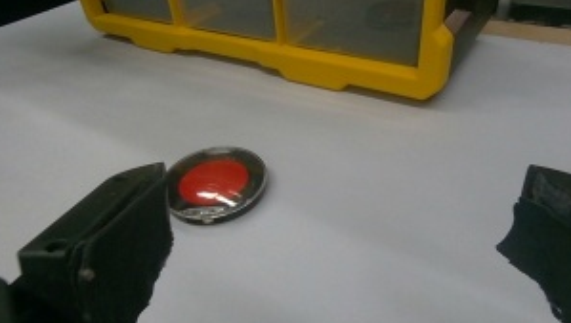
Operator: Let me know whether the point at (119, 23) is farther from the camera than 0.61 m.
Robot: nope
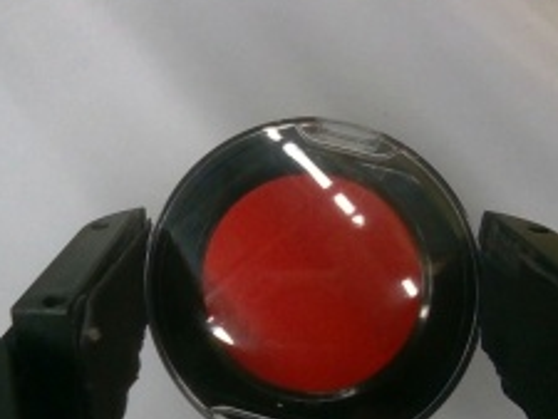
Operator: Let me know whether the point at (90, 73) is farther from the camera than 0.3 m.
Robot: nope
